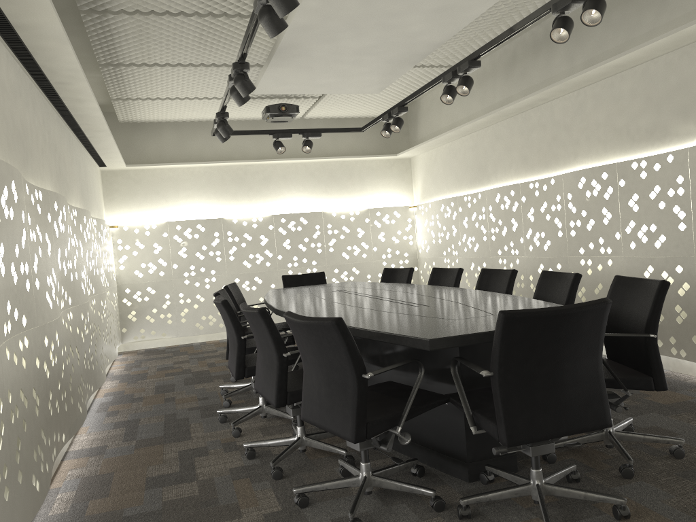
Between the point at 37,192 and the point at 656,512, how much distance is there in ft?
9.75

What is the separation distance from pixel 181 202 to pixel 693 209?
518 centimetres

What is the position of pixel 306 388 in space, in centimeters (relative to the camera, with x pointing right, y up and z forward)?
(-16, -51, 240)

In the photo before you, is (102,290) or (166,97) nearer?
(102,290)

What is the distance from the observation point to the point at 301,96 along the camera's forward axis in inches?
239

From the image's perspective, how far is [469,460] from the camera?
2442 mm

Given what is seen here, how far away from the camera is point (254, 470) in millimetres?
2779

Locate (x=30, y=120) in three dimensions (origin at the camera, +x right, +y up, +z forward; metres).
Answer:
(-1.66, 0.74, 3.16)

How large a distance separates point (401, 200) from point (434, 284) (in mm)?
3084

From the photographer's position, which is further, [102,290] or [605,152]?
[102,290]

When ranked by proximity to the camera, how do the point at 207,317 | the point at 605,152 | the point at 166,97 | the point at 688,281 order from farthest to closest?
the point at 207,317
the point at 166,97
the point at 605,152
the point at 688,281

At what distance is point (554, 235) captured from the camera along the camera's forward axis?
4882mm

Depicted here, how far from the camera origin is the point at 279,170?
23.7 feet

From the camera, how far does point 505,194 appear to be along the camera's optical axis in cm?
551

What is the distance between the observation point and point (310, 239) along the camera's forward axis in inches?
284

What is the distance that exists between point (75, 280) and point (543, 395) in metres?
2.94

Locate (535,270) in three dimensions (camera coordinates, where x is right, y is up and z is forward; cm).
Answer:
(161, -8, 516)

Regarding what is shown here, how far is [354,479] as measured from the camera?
235cm

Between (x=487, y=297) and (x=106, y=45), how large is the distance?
10.1 feet

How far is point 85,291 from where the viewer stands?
4017 mm

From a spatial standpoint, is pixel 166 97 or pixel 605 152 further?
pixel 166 97

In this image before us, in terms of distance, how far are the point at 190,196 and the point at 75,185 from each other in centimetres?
236

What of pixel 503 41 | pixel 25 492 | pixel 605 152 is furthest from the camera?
pixel 605 152
